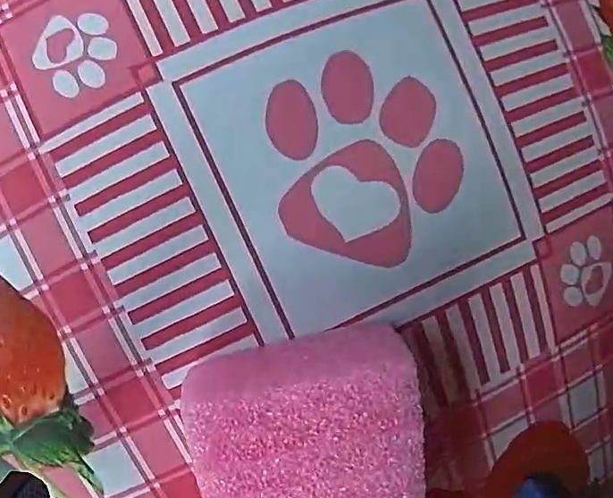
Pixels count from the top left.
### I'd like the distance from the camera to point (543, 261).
5 inches.

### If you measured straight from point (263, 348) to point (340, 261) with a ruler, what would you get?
1 inch.

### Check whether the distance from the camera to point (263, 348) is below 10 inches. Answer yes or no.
Yes.

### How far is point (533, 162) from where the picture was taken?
5 inches.

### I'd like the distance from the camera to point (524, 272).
5 inches.

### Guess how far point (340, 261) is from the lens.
5 inches.

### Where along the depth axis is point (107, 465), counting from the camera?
5 inches.

